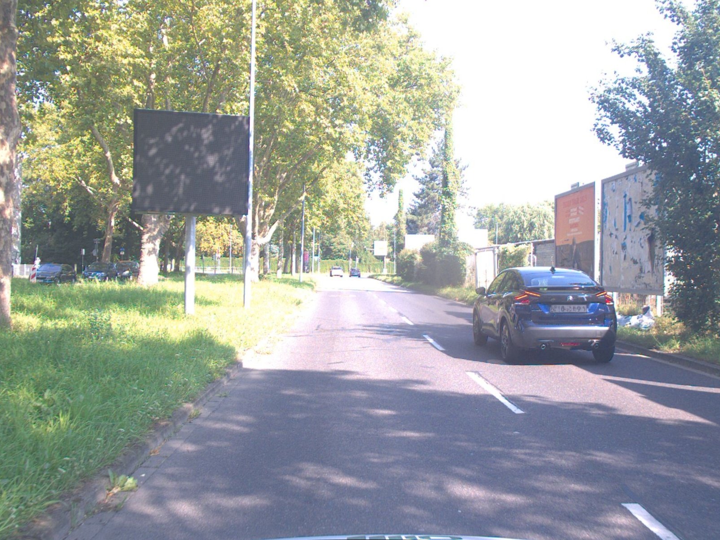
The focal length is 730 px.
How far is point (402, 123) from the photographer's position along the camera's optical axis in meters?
34.0

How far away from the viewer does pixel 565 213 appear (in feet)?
72.2

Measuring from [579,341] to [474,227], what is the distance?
59789 millimetres

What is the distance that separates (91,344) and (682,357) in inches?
352

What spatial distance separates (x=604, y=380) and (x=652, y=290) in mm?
7159

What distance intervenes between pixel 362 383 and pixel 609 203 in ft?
37.5

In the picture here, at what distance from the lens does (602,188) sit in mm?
18763

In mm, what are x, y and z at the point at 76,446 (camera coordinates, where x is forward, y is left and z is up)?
(4979, 1933, -1148)

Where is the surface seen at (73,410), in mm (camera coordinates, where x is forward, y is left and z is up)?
(5586, 2197, -1027)

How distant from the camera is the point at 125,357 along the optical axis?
8.24m

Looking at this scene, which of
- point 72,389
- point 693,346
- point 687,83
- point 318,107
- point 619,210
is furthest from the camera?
point 318,107

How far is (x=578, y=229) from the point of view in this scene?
2091cm

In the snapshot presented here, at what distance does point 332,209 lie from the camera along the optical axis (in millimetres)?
62746

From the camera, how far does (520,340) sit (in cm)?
1107

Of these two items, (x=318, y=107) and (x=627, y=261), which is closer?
(x=627, y=261)

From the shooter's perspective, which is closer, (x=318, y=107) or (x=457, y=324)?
(x=457, y=324)

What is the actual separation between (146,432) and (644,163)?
44.8ft

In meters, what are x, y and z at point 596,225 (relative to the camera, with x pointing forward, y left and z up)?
(19.22, -6.29, 1.12)

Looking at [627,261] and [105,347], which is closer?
[105,347]

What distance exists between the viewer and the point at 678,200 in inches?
533

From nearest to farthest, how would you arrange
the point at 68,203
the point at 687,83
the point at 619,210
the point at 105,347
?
the point at 105,347 → the point at 687,83 → the point at 619,210 → the point at 68,203

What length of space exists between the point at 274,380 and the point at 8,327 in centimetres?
377

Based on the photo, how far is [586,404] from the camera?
7992mm
